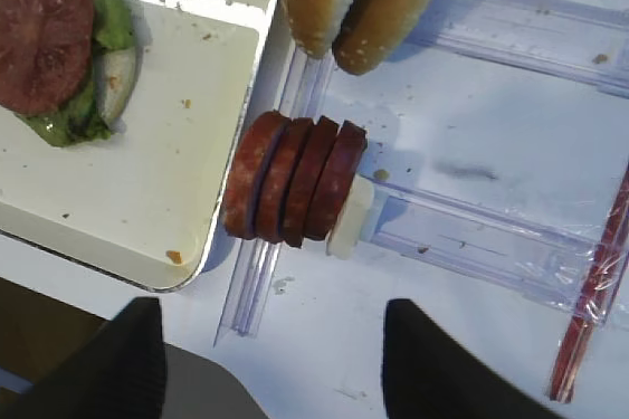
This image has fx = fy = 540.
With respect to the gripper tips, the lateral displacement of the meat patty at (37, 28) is 129mm to the left.
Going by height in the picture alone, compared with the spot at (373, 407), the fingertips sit higher.
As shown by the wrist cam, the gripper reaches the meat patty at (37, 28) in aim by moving up.
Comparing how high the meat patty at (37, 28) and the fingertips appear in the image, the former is higher.
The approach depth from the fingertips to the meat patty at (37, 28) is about 215mm.
